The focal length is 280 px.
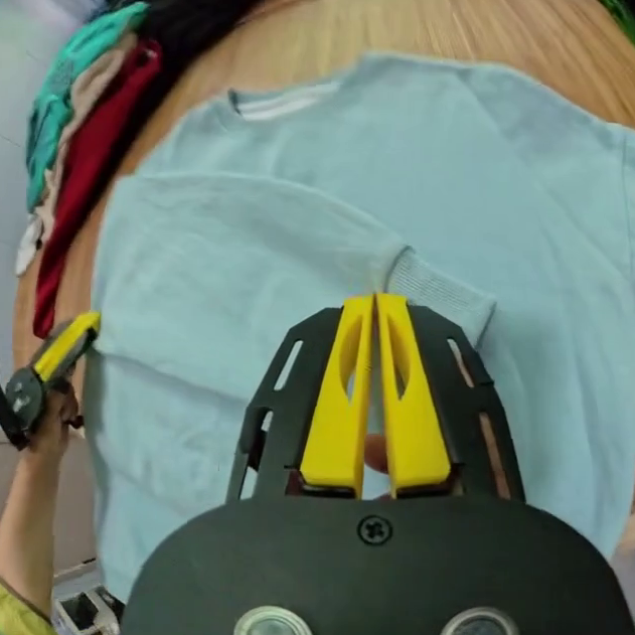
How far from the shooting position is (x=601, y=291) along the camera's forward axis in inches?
5.23

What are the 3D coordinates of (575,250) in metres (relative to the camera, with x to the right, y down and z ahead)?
(0.189, -0.052, 0.147)

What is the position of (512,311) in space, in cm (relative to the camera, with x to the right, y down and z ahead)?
(13.7, -0.4, 16.7)

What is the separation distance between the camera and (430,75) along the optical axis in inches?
8.36

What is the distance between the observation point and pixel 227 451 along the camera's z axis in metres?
0.258

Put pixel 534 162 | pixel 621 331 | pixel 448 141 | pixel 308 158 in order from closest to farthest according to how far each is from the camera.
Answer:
pixel 621 331
pixel 534 162
pixel 448 141
pixel 308 158

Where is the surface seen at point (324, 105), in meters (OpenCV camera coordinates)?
(-0.004, -0.240, 0.270)

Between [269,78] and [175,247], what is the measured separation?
0.282 metres

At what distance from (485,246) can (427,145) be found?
111 millimetres

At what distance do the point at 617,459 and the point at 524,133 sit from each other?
0.280m

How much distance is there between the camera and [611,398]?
11.6 cm

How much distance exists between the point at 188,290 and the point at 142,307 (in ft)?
0.326

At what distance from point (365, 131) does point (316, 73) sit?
16.2 centimetres

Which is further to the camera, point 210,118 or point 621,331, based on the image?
point 210,118

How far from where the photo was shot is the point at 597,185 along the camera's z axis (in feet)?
0.435

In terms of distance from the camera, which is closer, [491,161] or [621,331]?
[621,331]

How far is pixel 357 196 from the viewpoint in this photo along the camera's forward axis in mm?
235

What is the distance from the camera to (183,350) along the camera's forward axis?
298 mm

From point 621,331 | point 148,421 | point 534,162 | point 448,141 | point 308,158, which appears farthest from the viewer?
point 148,421

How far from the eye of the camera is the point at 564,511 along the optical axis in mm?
121

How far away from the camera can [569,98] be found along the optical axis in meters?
0.158

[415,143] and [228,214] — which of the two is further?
[228,214]

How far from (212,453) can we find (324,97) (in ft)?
1.330
